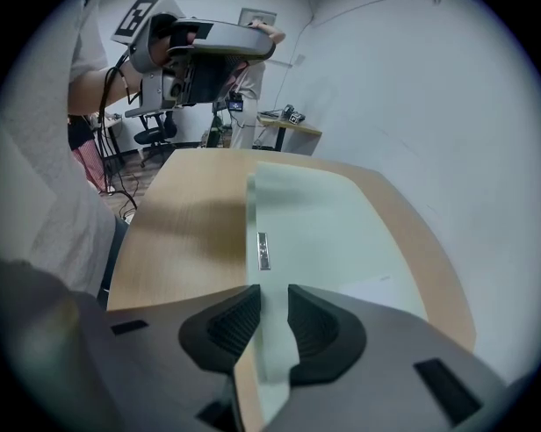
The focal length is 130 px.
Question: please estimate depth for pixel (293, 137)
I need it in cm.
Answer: 179.8

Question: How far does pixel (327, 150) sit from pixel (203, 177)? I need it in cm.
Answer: 125.3

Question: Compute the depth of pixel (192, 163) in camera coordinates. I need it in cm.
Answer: 33.0

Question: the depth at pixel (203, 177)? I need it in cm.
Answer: 29.5

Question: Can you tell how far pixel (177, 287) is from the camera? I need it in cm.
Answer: 13.8

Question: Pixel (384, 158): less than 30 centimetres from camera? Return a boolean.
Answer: False

